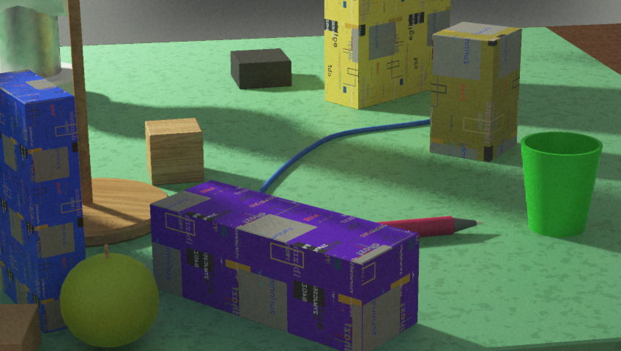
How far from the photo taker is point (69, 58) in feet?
5.743

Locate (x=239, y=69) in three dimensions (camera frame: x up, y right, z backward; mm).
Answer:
(132, -88, -1578)

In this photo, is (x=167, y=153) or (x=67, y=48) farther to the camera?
(x=67, y=48)

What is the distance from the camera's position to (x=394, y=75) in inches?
60.00

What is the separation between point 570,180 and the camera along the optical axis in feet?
3.540

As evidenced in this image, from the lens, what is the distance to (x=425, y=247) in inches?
42.67

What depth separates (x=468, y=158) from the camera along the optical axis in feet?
4.307

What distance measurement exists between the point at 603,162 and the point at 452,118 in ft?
0.522

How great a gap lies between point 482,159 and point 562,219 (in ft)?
0.719

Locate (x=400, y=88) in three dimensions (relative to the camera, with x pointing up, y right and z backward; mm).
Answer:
(106, 109, -1537)

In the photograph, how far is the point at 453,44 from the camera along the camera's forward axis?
4.216 ft

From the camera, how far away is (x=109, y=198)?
1166 millimetres

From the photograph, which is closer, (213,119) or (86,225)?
(86,225)

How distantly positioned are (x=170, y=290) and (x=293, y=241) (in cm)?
13.9

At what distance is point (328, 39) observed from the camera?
1.503m

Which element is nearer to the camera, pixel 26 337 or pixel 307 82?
pixel 26 337

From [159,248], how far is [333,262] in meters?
0.172
